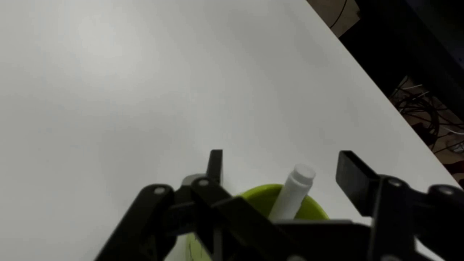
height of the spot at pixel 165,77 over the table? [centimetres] 0.0
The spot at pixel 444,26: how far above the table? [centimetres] 6.0
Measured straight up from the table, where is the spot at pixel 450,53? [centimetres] 6.0
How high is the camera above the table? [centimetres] 24.8
